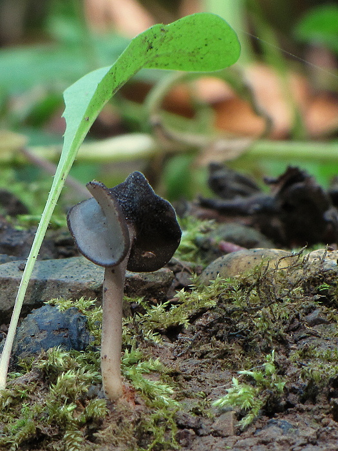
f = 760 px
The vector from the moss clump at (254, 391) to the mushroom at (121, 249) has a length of 35 mm.
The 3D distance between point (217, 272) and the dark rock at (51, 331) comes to 40 mm.
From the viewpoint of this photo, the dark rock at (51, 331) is 152 mm away.
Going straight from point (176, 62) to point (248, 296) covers 49 mm.
